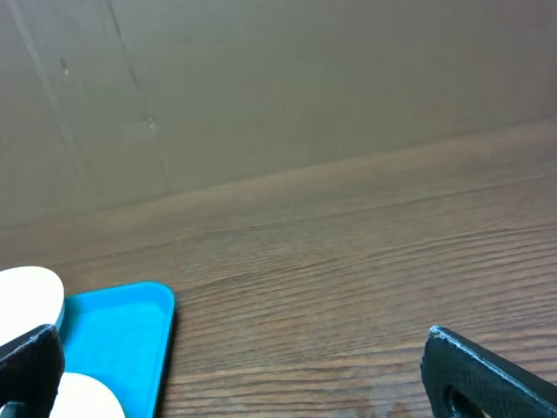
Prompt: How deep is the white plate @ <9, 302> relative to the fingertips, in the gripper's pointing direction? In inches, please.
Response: Approximately 10.5 inches.

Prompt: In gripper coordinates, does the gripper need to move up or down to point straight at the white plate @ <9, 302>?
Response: In the gripper frame, the vertical direction toward the white plate @ <9, 302> is down.

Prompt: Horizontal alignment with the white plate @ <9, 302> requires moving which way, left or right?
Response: Left, that's it.

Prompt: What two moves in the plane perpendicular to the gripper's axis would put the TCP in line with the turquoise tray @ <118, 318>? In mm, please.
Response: It's 125 millimetres to the left and 190 millimetres down in the gripper's frame.

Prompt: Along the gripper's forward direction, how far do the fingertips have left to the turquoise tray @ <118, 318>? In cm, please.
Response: 22.8 centimetres forward.

